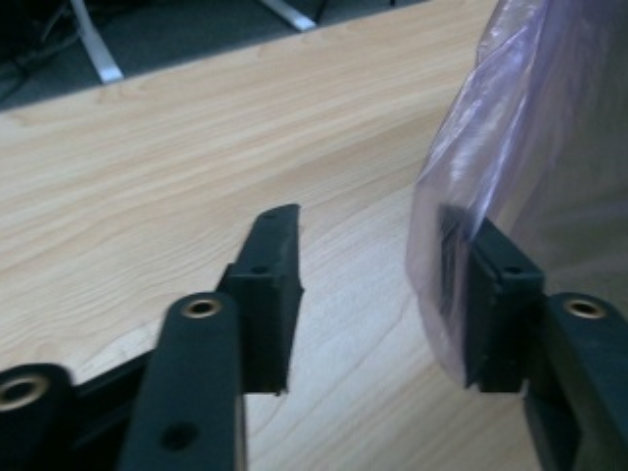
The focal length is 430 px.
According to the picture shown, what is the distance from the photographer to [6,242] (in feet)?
0.695

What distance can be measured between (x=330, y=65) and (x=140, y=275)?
21.5 cm

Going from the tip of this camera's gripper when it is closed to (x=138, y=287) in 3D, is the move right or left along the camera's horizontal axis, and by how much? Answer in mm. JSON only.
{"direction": "left", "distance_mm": 95}

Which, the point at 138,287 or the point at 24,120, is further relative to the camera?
the point at 24,120

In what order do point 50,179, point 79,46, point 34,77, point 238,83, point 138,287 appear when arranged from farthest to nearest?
point 79,46
point 34,77
point 238,83
point 50,179
point 138,287

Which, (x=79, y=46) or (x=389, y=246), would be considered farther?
(x=79, y=46)

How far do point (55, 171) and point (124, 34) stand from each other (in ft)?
5.524

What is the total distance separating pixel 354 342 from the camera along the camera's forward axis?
0.591 feet

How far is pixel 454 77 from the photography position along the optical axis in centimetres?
32.1

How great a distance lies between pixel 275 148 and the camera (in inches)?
10.26

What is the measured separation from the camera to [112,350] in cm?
17.7

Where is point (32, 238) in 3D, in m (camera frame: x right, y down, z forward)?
(-0.137, 0.001, 0.214)

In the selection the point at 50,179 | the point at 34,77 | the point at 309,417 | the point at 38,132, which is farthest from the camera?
the point at 34,77

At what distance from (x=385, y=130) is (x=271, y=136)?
0.073 metres

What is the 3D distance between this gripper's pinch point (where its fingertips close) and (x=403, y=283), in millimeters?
92

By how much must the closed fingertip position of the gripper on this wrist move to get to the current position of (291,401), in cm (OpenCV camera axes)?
(-2.4, 5.6, 5.1)

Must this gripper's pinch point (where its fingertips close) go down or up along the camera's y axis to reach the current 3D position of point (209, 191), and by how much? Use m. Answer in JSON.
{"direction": "up", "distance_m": 0.032}

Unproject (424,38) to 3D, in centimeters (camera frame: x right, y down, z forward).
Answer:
(9.6, -17.0, 36.0)

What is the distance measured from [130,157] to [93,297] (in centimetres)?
9.4

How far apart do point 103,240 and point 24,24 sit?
57.30 inches

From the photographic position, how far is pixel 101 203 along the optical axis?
0.230m

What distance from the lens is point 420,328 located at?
0.184 meters

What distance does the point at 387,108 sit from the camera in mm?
291

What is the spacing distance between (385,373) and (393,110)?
0.186m

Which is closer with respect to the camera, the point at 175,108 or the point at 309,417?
the point at 309,417

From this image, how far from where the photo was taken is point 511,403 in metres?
0.164

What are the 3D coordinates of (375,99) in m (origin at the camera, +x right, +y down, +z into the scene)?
(0.044, -0.096, 0.298)
